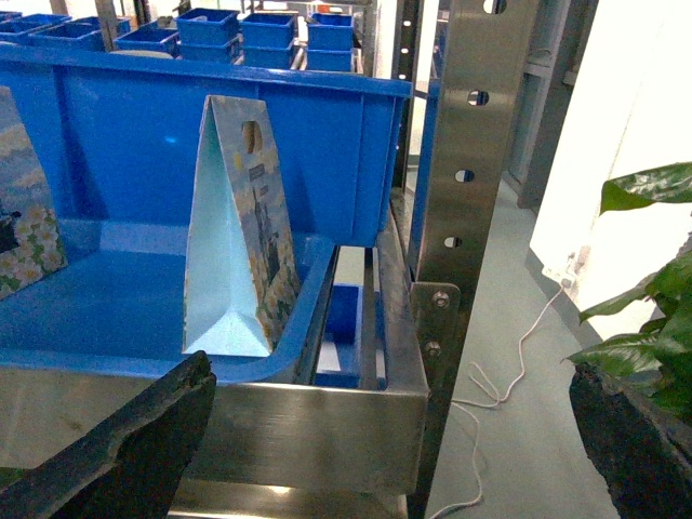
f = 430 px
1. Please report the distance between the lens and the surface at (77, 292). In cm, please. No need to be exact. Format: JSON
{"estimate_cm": 36}
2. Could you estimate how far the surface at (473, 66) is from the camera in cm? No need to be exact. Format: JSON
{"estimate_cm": 25}
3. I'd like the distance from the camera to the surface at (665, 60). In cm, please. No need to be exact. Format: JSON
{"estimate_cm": 121}
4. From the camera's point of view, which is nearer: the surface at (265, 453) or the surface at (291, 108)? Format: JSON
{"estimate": "surface at (265, 453)"}
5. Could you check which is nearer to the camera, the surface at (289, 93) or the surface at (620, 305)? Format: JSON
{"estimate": "surface at (289, 93)"}
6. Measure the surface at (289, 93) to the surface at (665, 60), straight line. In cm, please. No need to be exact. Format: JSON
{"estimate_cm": 130}
